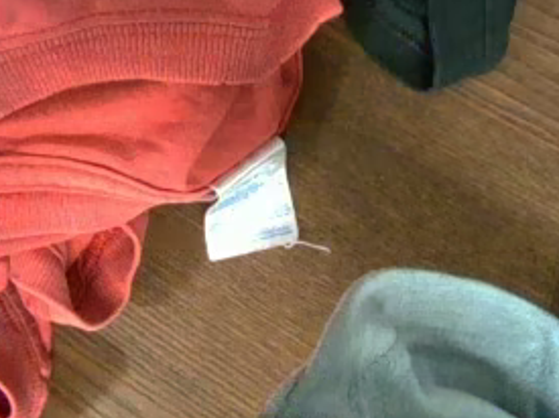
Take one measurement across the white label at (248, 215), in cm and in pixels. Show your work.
True size ~ 3.2 cm
Edges: (204, 234), (291, 198)
Size in the image = sqrt((291 - 204)**2 + (234 - 198)**2) = 94 px
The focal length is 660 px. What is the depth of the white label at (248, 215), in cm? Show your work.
Distance from the camera = focal length * true size / size in the image = 660 * 3.2 / 94 = 22.5 cm
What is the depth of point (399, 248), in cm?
22.2
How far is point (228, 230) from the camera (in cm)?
22.6
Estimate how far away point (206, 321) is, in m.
0.23
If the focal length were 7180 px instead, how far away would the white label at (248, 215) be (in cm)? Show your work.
Distance from the camera = focal length * true size / size in the image = 7180 * 3.2 / 94 = 244.4 cm
